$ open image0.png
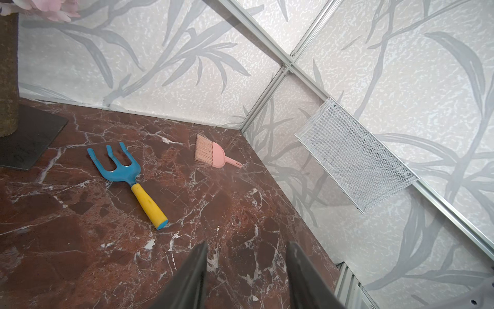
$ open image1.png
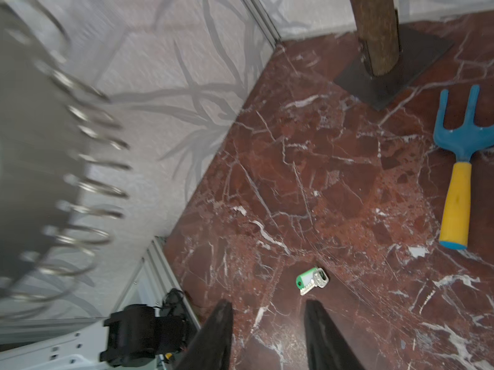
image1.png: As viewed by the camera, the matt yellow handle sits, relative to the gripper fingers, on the right.
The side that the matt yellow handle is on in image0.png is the left.
